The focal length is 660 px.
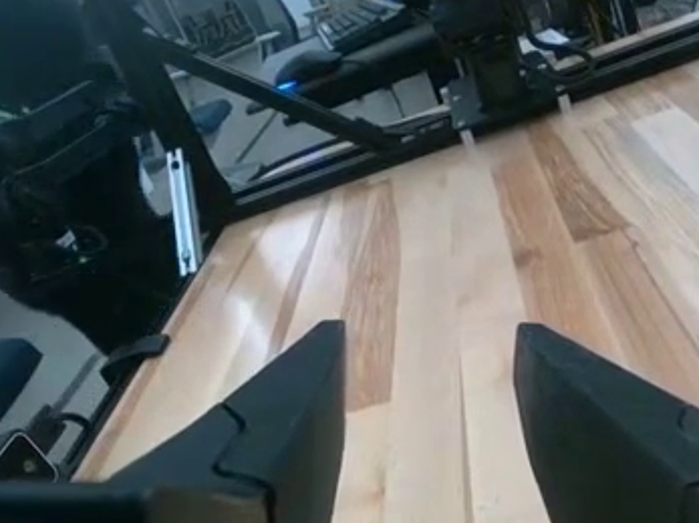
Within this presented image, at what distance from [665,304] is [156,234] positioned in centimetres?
64.1

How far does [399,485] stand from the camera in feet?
1.060

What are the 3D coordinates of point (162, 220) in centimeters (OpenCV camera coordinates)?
(-23.2, -5.2, 82.5)

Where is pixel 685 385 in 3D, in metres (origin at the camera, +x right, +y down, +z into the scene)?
(0.158, 0.058, 0.303)

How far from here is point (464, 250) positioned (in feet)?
1.647

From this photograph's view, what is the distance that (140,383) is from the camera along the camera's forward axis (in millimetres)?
527

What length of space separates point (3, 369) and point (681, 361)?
4.464 feet

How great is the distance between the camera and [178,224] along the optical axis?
740 mm

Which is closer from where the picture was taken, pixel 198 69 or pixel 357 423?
pixel 357 423

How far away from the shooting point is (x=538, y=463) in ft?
0.312

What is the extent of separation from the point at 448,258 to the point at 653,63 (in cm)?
35.6

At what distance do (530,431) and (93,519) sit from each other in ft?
0.246

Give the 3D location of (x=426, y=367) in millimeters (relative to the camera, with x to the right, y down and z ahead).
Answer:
(46, 63, 395)

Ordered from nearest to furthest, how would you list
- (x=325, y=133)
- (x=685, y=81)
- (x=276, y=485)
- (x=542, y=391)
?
(x=276, y=485) → (x=542, y=391) → (x=685, y=81) → (x=325, y=133)

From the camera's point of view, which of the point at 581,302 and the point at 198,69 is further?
the point at 198,69

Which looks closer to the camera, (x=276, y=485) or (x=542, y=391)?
(x=276, y=485)

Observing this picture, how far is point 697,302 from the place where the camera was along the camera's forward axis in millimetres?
347

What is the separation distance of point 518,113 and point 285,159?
0.290m

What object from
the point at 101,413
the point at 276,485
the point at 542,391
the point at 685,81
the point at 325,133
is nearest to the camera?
the point at 276,485

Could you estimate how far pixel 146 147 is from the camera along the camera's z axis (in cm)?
79.7

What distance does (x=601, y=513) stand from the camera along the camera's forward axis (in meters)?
0.076

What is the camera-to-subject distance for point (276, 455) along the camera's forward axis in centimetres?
6.5

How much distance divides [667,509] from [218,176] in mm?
764
